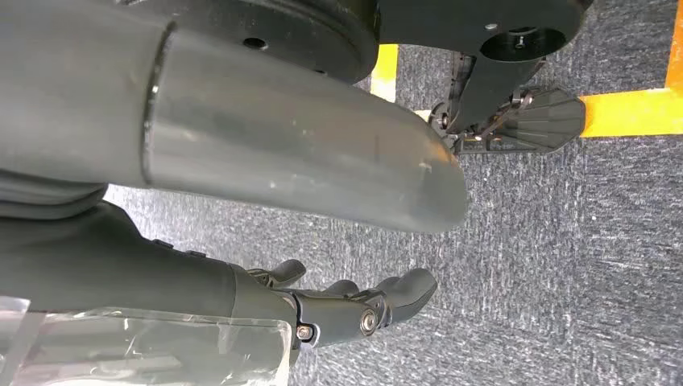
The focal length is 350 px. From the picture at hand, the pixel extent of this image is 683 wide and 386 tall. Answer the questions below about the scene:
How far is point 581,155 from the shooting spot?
504 millimetres

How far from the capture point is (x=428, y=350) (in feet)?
2.18

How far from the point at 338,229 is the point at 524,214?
1.282 ft

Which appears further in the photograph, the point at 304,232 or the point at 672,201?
the point at 304,232

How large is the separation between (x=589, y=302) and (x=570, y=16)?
471mm

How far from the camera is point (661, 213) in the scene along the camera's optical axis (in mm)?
451

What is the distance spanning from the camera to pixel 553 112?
0.51m

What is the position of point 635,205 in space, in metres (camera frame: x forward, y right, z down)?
(0.467, 0.401, 0.011)

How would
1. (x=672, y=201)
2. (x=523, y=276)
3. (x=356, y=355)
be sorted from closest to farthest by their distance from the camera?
(x=672, y=201) → (x=523, y=276) → (x=356, y=355)

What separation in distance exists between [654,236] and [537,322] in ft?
0.66

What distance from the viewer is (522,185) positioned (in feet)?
1.82

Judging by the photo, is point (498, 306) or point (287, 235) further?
point (287, 235)

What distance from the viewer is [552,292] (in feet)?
1.74

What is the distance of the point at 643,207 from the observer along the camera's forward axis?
46.2 cm

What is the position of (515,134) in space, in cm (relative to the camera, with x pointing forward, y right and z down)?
(53.8, 27.4, -9.8)

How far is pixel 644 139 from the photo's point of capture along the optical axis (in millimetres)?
460

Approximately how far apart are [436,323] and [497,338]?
0.11 meters

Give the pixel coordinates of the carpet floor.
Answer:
(564, 266)
